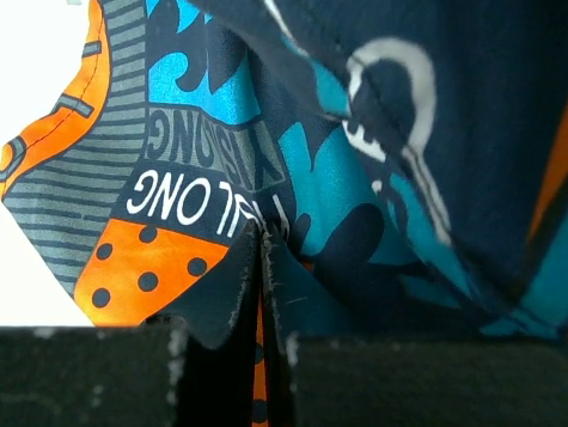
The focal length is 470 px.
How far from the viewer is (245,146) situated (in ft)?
0.459

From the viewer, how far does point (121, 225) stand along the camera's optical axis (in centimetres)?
15.6

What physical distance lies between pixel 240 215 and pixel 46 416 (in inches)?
4.40

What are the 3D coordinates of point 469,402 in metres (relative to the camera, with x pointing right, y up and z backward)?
(0.014, -0.014, -0.034)

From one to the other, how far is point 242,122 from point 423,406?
0.117m

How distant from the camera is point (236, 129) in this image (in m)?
0.140

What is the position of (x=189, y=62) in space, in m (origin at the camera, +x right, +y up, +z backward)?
(-0.031, 0.051, -0.152)

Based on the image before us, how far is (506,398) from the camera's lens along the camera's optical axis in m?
0.034

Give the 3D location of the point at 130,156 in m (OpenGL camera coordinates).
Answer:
(-0.054, 0.021, -0.159)

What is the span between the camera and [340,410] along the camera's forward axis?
3.3cm

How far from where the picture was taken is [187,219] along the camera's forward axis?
14.9 centimetres

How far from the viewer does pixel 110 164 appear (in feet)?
0.525

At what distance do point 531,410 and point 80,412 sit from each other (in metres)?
0.033

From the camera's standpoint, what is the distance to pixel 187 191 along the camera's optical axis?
150 millimetres

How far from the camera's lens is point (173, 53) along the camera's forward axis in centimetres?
15.4
